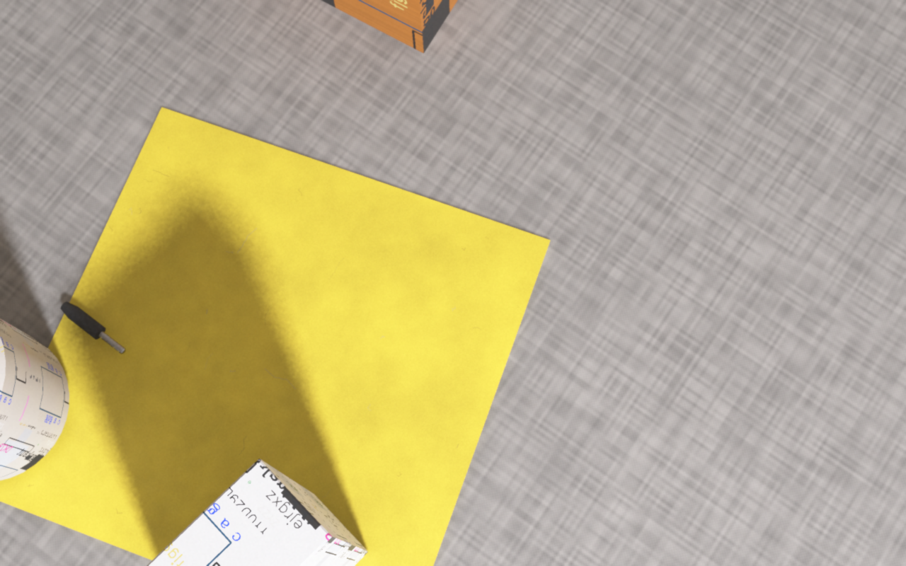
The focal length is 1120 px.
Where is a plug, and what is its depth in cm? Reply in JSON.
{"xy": [89, 325], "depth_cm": 63.6}
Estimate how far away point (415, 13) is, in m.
0.645
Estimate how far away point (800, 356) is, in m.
0.637
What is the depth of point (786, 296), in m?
0.646
